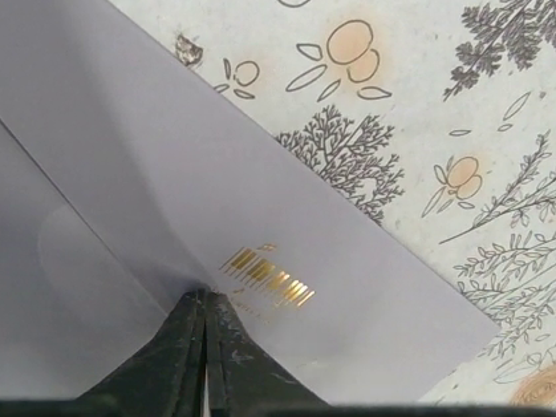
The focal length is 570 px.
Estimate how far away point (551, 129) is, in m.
0.164
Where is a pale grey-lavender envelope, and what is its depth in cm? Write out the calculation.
Position in the image: (174, 173)
Edges: (105, 242), (223, 100)
Apparent size = √((223 − 105)² + (242 − 100)²) = 185 px
Real size ≈ 4.1 cm
Distance = focal length × real size ÷ apparent size = 570 × 4.1 ÷ 185 = 12.6 cm
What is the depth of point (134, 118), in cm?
11.6
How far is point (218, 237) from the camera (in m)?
0.141
